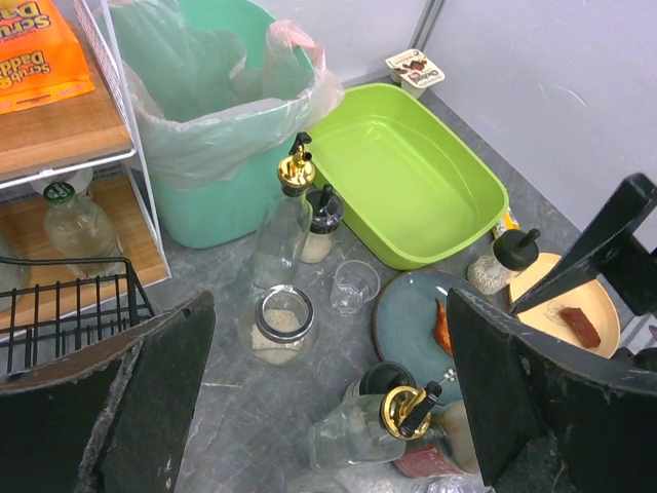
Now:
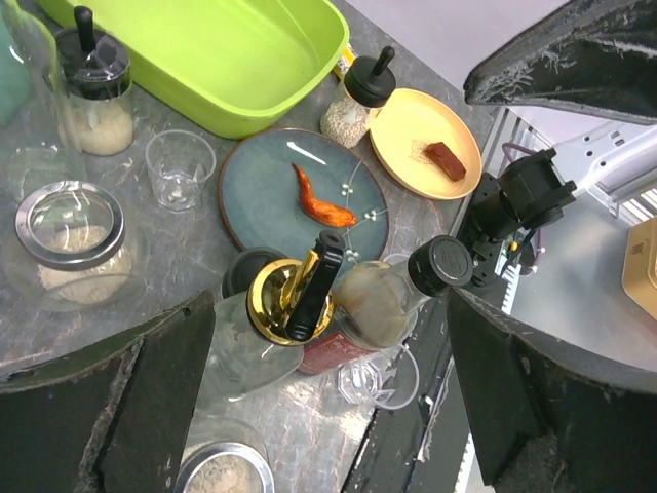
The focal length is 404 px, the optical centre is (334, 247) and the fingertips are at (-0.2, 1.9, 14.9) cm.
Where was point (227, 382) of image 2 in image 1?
[346, 451]
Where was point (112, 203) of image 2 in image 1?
[309, 306]
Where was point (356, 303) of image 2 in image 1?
[454, 429]
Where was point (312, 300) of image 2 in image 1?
[417, 414]
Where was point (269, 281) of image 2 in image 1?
[397, 396]
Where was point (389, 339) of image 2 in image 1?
[473, 467]
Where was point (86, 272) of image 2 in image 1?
[280, 345]
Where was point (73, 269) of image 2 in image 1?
[274, 340]
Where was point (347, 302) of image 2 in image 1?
[448, 426]
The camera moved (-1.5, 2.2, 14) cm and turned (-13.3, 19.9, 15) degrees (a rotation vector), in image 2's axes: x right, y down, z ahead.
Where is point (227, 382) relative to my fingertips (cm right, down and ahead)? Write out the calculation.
In image 1: (346, 451)
Lens distortion: small, but the parallax is too slight for a reliable depth
Estimated depth: about 22.6 cm
Right of the camera = (x - centre x) * depth / focal length = (227 - 334) * 22.6 / 404 = -6.0 cm
Down from the camera = (y - centre y) * depth / focal length = (382 - 247) * 22.6 / 404 = 7.6 cm
Offset = (right, down, depth) - fingertips = (-6.0, 7.6, 22.6) - (-0.2, 1.9, 14.9) = (-5.8, 5.7, 7.7) cm
Between the fingers? no
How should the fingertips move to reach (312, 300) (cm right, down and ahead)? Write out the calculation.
In image 1: (417, 414)
Lens distortion: small
With the camera's turn undone = (417, 414) rotated by (13.3, -19.9, -15) degrees = (301, 303)
Parallax in x = 301 - 312 = -11 px
Pixels from centre = 301 - 334 = -33 px
Depth = (focal length * move right - pixels from centre * move ahead) / parallax = (404 * (-1.5) - (-33) * 14) / (-11) = (-606 - (-462)) / (-11) = -144 / (-11) = 13.1 cm
Right of the camera = (x - centre x) * depth / focal length = (312 - 334) * 13.1 / 404 = -0.7 cm
Down from the camera = (y - centre y) * depth / focal length = (300 - 247) * 13.1 / 404 = 1.7 cm
Offset = (right, down, depth) - fingertips = (-0.7, 1.7, 13.1) - (-0.2, 1.9, 14.9) = (-0.5, -0.2, -1.8) cm
Between the fingers? maybe
